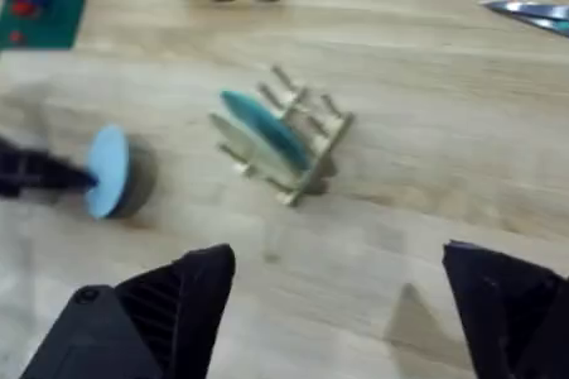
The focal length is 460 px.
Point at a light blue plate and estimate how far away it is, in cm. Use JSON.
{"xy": [107, 163], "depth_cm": 57.1}
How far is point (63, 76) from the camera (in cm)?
65.8
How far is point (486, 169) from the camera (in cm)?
46.8
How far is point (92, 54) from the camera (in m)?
0.651
